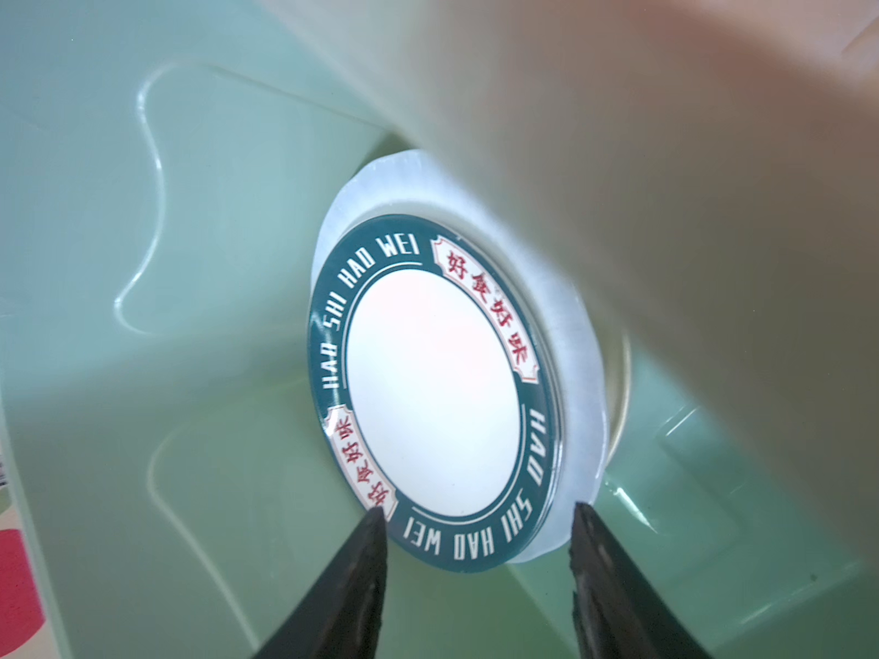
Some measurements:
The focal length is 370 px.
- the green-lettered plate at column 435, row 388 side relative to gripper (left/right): Left.
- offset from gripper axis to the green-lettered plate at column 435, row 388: Left 2.1 centimetres / down 2.6 centimetres.
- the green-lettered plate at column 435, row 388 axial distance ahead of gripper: 9.2 centimetres.
